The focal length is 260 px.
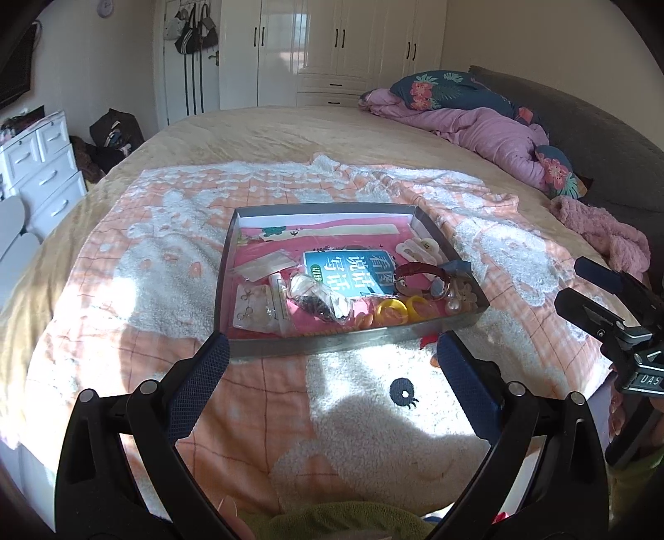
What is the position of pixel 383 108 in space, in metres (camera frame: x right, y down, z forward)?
(0.323, -0.977, 1.362)

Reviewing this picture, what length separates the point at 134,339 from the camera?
210 mm

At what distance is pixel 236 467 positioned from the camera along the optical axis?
0.143 meters

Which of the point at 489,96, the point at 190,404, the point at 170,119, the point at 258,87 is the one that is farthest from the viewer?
the point at 170,119

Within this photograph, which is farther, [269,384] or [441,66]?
[441,66]

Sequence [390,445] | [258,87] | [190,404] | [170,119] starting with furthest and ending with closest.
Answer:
[170,119], [258,87], [390,445], [190,404]

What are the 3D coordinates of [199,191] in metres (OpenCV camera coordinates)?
(-0.275, -0.153, 0.468)

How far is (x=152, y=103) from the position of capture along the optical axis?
2.093 meters

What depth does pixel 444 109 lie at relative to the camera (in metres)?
1.081

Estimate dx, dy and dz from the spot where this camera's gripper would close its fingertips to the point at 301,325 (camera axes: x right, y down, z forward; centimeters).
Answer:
(-3.2, 2.9, 13.3)

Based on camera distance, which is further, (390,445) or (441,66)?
(441,66)

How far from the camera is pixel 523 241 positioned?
43.6 centimetres

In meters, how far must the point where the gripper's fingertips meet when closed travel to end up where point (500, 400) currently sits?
0.090

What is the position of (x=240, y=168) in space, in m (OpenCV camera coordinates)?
(-0.217, -0.231, 0.553)

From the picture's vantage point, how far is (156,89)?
2052 mm

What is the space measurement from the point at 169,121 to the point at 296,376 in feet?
11.828

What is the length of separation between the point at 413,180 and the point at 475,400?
60.7 centimetres

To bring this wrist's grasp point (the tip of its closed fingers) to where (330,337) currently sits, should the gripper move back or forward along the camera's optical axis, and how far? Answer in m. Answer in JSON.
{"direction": "forward", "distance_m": 0.091}

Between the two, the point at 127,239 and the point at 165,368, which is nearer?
the point at 165,368

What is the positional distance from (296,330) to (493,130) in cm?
119.7

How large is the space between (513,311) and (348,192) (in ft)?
1.230

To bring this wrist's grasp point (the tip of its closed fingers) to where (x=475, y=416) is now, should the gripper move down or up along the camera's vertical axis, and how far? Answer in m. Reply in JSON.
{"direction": "down", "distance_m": 0.017}

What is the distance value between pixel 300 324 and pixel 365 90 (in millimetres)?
2783

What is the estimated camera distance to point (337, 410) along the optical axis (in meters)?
0.202

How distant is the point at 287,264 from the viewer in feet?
1.008

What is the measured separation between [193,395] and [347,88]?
286.1 cm

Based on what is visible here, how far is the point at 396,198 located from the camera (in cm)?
48.9
